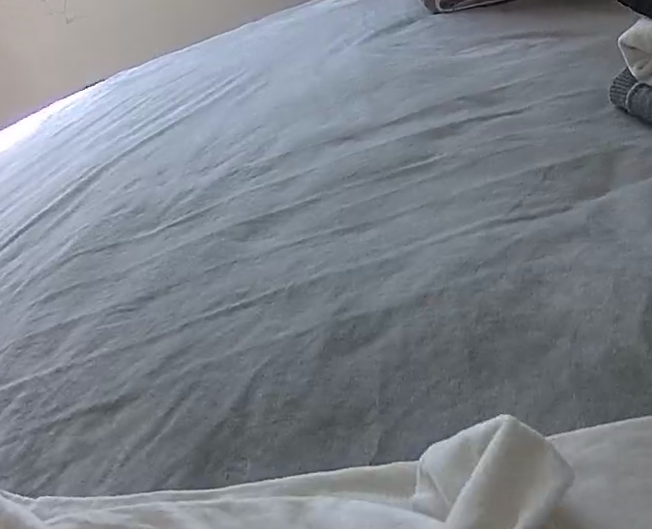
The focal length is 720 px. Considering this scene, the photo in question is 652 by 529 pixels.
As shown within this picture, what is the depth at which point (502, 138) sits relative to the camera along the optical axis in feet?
1.615

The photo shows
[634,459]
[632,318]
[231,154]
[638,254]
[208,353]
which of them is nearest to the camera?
[634,459]

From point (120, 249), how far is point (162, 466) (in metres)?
0.290

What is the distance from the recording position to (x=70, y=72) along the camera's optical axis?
101.99 inches

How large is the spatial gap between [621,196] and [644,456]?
0.680 ft

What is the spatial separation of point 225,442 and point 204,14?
2.495 m

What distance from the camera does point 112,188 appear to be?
72.7cm

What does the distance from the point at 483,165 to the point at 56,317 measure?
1.021 feet

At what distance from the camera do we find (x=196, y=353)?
1.218 ft

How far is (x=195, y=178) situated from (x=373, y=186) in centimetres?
22.1

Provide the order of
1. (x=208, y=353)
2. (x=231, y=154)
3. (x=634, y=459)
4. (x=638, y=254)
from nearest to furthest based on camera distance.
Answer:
(x=634, y=459) → (x=638, y=254) → (x=208, y=353) → (x=231, y=154)

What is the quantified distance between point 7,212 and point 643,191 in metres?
0.746

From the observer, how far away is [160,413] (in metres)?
0.334

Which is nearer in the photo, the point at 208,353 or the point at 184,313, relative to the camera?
the point at 208,353

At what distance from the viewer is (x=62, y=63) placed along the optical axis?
2571 mm

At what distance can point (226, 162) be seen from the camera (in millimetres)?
657

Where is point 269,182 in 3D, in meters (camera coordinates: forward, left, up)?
(0.565, 0.045, 0.065)

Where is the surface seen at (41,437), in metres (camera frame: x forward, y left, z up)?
(0.359, 0.156, -0.085)

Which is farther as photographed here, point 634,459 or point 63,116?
point 63,116

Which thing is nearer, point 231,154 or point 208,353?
point 208,353

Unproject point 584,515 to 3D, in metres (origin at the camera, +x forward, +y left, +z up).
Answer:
(0.193, -0.076, -0.073)

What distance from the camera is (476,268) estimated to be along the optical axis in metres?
0.347

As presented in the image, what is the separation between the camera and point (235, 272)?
1.448ft
